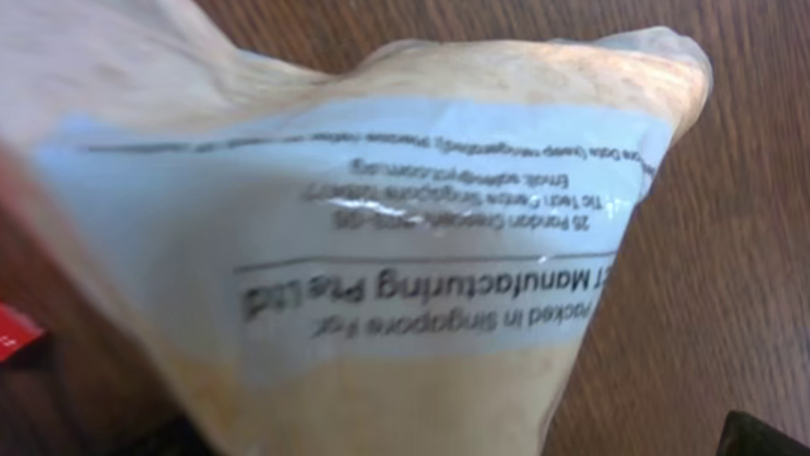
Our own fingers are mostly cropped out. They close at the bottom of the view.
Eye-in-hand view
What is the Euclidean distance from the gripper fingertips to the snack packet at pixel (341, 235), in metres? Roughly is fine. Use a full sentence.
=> The Euclidean distance from the gripper fingertips to the snack packet at pixel (341, 235) is 0.06 metres.
